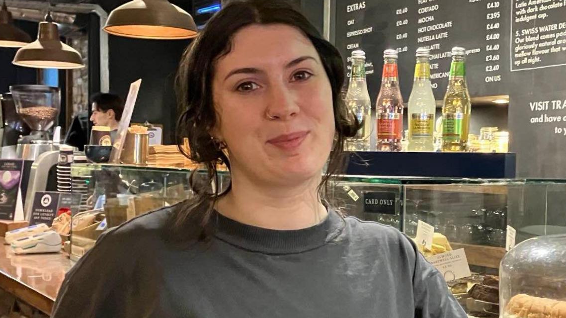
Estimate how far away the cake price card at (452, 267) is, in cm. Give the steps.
Opposite edges: (428, 261), (465, 251)
Real size ≈ 9.1 cm
Size in the image = √((465 − 428)² + (261 − 251)²) = 38 px
Focal length ≈ 780 px
Distance = focal length × real size ÷ size in the image = 780 × 9.1 ÷ 38 = 186.8 cm
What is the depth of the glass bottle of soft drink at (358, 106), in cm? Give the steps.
Opposite edges: (357, 50), (359, 151)
Real size ≈ 31.7 cm
Size in the image = √((359 − 357)² + (151 − 50)²) = 101 px
Distance = focal length × real size ÷ size in the image = 780 × 31.7 ÷ 101 = 244.8 cm
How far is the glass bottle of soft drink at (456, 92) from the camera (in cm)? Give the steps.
Opposite edges: (460, 47), (454, 151)
Real size ≈ 31.6 cm
Size in the image = √((460 − 454)² + (151 − 47)²) = 104 px
Distance = focal length × real size ÷ size in the image = 780 × 31.6 ÷ 104 = 237.0 cm
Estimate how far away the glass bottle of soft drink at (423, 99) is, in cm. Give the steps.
Opposite edges: (422, 47), (421, 151)
Real size ≈ 31.2 cm
Size in the image = √((422 − 421)² + (151 − 47)²) = 104 px
Distance = focal length × real size ÷ size in the image = 780 × 31.2 ÷ 104 = 234.0 cm
